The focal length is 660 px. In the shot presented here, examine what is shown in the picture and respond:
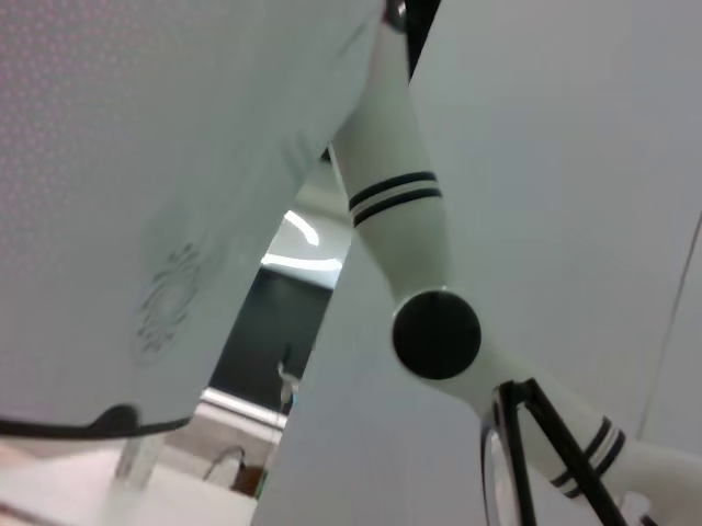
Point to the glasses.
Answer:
(516, 467)

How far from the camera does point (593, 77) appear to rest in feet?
2.696

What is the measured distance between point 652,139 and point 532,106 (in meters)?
0.144

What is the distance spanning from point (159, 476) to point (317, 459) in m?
0.462

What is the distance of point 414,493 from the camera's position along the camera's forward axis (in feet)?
2.454

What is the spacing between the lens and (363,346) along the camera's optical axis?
0.792 metres

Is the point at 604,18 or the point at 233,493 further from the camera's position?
the point at 233,493

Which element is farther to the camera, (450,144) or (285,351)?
(285,351)

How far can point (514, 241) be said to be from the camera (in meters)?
0.792

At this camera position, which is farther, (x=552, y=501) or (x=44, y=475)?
(x=44, y=475)

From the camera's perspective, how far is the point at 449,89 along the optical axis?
84.6 cm

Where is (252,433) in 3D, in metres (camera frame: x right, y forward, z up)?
(-0.605, 3.819, -0.967)

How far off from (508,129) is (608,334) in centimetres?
27.3

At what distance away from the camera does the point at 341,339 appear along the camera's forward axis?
79.8cm

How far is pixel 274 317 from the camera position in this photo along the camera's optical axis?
385.0 centimetres

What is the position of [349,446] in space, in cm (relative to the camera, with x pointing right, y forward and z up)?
(-1.1, 77.1, -21.1)

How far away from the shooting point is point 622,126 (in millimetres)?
803

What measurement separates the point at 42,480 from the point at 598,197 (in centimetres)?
79.8
